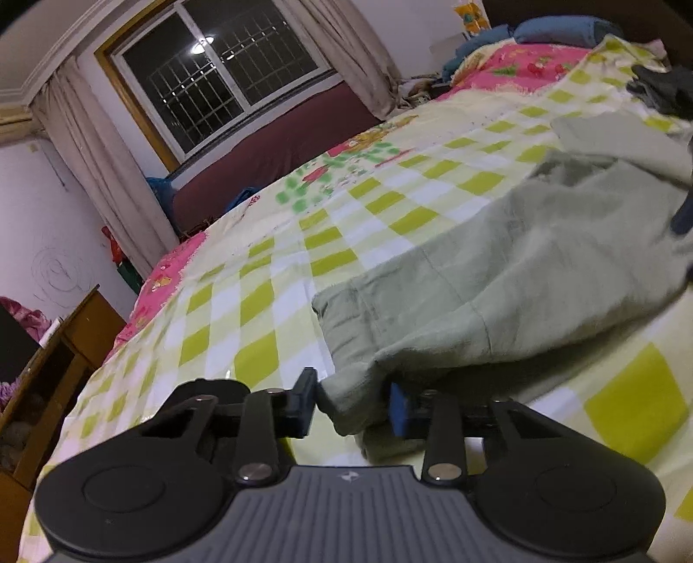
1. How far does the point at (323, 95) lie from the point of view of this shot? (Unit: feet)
approx. 6.1 ft
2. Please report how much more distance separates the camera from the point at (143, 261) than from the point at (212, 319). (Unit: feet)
approx. 5.2 ft
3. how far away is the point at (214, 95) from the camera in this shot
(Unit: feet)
approx. 6.4 ft
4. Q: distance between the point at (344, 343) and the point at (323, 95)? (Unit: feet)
approx. 7.1 ft
